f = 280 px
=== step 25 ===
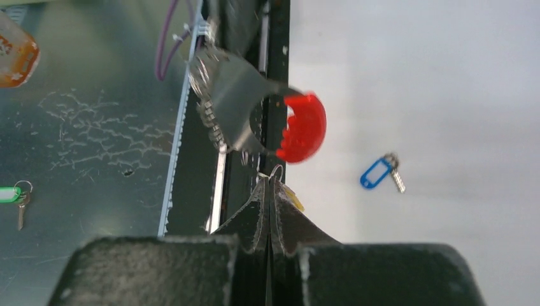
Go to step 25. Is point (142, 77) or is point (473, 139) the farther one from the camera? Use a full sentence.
Of point (142, 77) and point (473, 139), the more distant from the viewpoint is point (142, 77).
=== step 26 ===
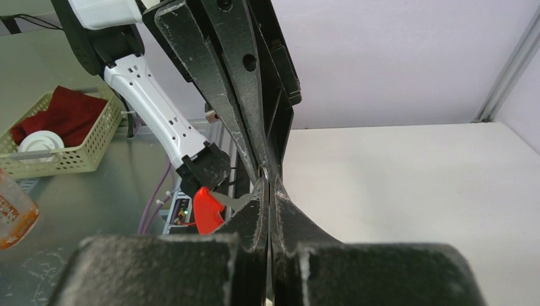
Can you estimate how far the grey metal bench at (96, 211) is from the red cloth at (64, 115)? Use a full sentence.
The estimated distance from the grey metal bench at (96, 211) to the red cloth at (64, 115) is 33.3 cm.
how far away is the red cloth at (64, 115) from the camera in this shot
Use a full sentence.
In camera coordinates, the red cloth at (64, 115) has a depth of 72.8 cm.
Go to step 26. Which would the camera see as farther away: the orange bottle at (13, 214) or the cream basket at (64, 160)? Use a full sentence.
Comparing the cream basket at (64, 160) and the orange bottle at (13, 214), the more distant object is the cream basket.
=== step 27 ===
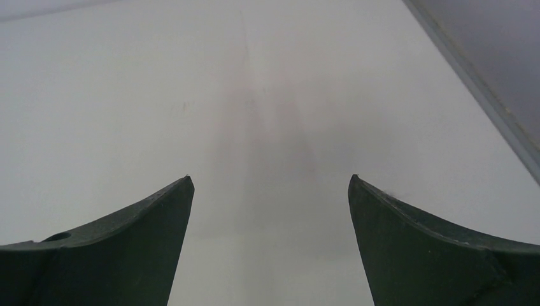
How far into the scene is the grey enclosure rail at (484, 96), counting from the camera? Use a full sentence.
From the lens, the grey enclosure rail at (484, 96) is about 30.1 cm away.
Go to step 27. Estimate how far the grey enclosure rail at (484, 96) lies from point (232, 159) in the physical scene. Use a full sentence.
A straight line from point (232, 159) to the grey enclosure rail at (484, 96) would be 28.5 cm long.
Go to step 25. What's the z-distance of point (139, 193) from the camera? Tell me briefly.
Point (139, 193) has a depth from the camera of 37.6 cm.
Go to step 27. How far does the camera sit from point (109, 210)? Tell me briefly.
The camera is separated from point (109, 210) by 25.5 cm.
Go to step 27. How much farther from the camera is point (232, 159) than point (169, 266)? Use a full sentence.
Behind point (169, 266), at a greater camera distance, sits point (232, 159), by 15.7 cm.
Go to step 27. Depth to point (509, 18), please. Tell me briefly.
Point (509, 18) lies at roughly 29.3 cm from the camera.
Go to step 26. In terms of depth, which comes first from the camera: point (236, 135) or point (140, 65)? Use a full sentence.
Between point (236, 135) and point (140, 65), the one that comes first in depth is point (236, 135).
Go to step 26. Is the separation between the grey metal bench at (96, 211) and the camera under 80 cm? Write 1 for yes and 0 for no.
1
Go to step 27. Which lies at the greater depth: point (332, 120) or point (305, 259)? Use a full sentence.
Of point (332, 120) and point (305, 259), the more distant from the viewpoint is point (332, 120).
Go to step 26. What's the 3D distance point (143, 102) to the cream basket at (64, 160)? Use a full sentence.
Measured in 3D, the distance from point (143, 102) to the cream basket at (64, 160) is 33.0 cm.
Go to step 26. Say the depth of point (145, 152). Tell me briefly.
The z-distance from the camera to point (145, 152) is 70.7 cm.
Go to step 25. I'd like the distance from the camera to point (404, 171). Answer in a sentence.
The distance between the camera and point (404, 171) comes out to 36.6 cm.
